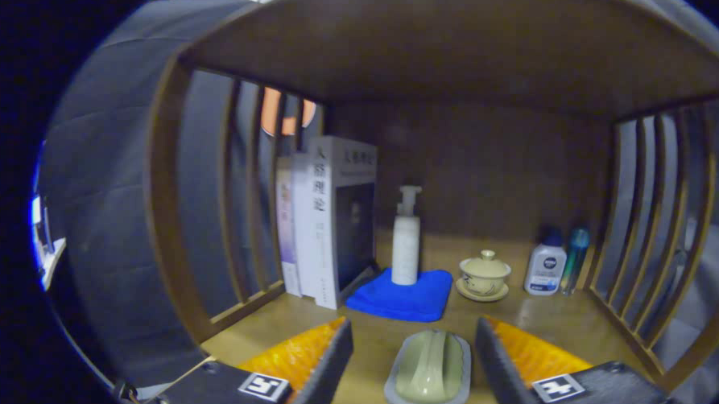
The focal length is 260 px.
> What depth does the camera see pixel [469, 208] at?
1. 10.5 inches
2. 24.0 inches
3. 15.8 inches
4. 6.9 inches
3
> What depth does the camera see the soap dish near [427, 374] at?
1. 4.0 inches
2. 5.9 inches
2
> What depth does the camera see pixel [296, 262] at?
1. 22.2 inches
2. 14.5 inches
2
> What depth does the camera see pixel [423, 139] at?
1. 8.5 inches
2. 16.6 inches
2
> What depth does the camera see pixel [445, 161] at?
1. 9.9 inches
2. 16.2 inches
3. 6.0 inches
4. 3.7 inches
2
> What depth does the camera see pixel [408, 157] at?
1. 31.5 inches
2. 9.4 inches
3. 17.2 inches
3
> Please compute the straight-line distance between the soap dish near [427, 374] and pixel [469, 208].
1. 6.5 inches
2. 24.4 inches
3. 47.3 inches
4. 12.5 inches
4
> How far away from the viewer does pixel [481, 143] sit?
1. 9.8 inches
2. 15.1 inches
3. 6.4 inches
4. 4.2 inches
2
